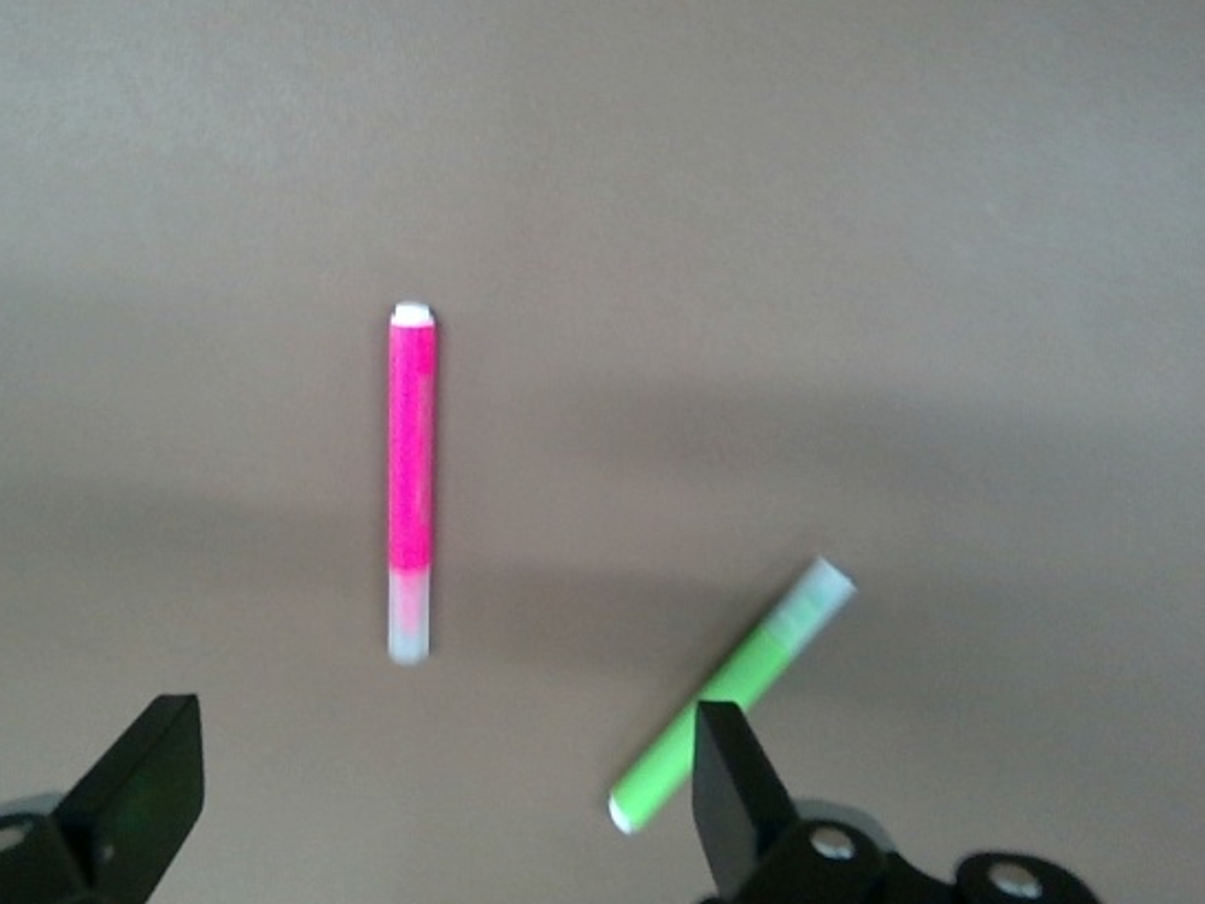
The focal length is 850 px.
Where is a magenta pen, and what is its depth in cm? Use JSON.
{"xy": [412, 322], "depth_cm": 30.0}
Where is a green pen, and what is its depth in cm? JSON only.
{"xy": [823, 590], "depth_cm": 31.8}
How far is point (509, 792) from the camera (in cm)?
34.4
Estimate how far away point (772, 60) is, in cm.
28.4
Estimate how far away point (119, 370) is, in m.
0.313
